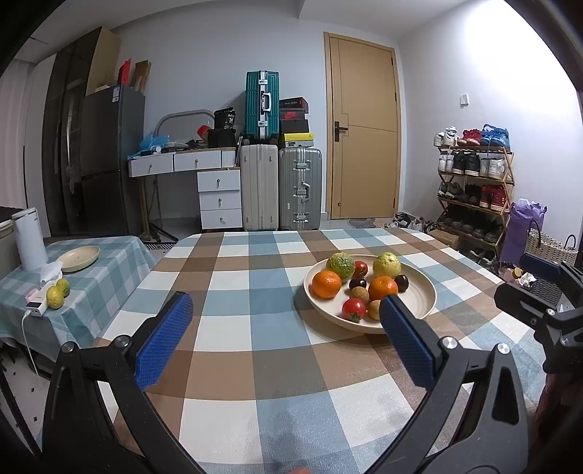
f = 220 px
From the viewpoint of this photo, the cream plate located at (x=426, y=295) is 0.28 meters away.
The depth at the side table located at (x=106, y=277) is 0.52 meters.
The checkered tablecloth located at (x=255, y=357) is at a depth of 0.21 meters.
